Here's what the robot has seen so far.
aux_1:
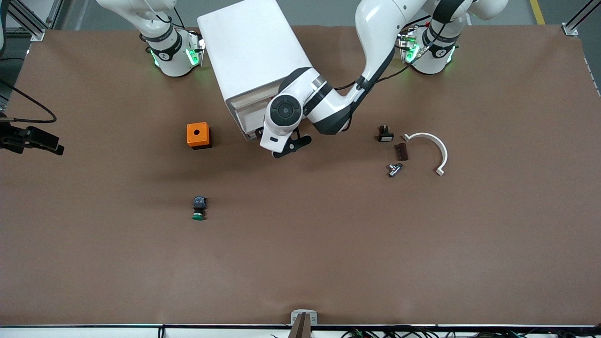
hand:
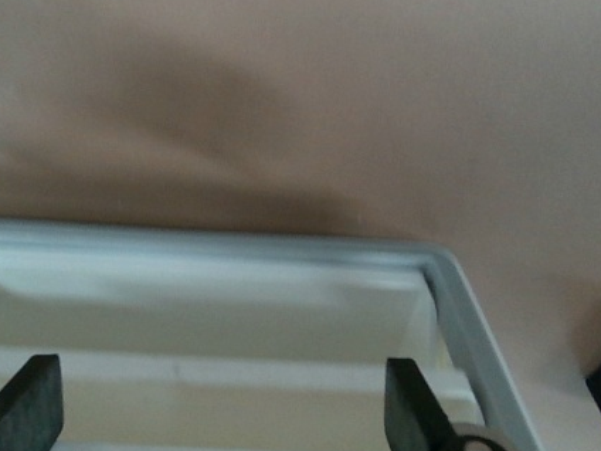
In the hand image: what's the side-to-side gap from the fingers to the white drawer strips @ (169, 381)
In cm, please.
2.5 left
